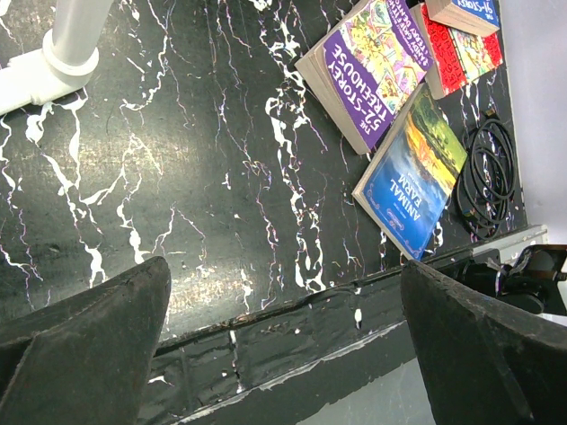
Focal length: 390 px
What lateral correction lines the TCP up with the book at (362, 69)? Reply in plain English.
The left/right gap between the gripper fingers and the book at (362, 69) measures 8.7 centimeters to the right.
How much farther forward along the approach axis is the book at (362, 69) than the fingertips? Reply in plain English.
Depth-wise, along the approach, the book at (362, 69) lies in front of the fingers by 34.3 centimeters.
